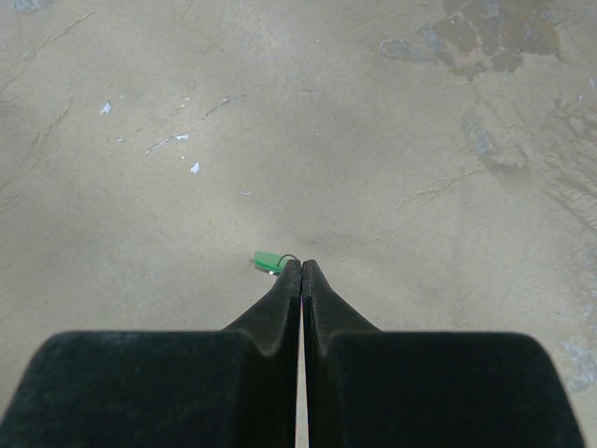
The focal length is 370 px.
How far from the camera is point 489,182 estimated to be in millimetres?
235

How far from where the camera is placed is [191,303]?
237 mm

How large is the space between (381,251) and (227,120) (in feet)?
0.428

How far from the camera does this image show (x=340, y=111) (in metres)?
0.237

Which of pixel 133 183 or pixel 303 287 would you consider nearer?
pixel 303 287

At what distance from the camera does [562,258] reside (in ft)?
0.769

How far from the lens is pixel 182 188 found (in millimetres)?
238

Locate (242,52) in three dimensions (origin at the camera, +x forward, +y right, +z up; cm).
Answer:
(23.7, -4.1, 11.5)

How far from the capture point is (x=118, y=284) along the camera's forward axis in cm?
23.8

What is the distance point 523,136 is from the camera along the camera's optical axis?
23.5 centimetres

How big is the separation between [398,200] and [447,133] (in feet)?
0.176

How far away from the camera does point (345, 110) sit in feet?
0.776

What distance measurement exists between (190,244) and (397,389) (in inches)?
8.74

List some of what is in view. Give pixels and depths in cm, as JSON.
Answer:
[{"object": "green-headed key", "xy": [268, 260], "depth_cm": 23.7}]

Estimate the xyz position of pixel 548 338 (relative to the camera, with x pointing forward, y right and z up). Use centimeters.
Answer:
(23.4, 15.8, -7.1)

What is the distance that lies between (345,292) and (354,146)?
0.310 ft
